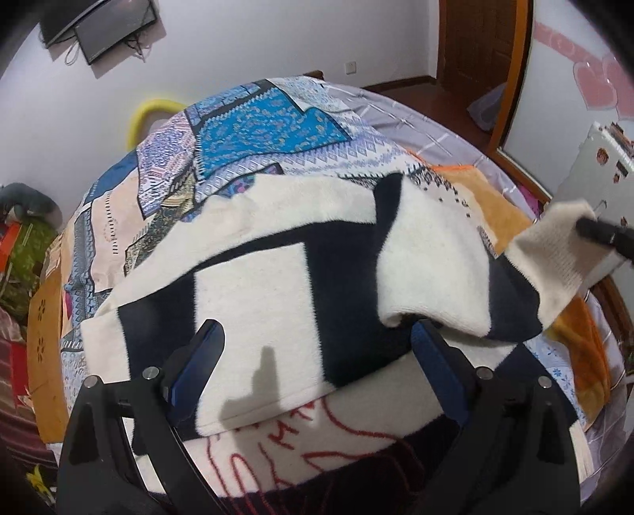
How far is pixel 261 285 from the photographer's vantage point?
18.3 centimetres

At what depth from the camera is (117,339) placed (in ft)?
0.558

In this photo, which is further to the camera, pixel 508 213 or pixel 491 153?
pixel 491 153

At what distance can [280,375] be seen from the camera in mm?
148

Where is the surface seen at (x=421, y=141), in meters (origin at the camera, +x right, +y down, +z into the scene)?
(0.197, -0.218, 0.395)

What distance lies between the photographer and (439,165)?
37.7cm

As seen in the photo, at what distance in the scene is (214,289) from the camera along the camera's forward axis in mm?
183

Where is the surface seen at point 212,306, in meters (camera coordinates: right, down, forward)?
(-0.083, 0.040, 0.177)

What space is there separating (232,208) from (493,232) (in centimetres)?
33.4

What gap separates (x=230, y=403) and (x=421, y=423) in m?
0.124

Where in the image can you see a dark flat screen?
(115, 28)

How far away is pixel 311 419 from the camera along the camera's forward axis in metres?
0.130

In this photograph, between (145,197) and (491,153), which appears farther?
(491,153)

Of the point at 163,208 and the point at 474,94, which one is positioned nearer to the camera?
the point at 163,208

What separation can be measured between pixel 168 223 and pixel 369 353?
13.81 inches

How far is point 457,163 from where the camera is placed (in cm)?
36.9

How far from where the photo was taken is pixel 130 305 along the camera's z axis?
183 mm

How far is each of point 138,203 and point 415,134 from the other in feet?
1.872
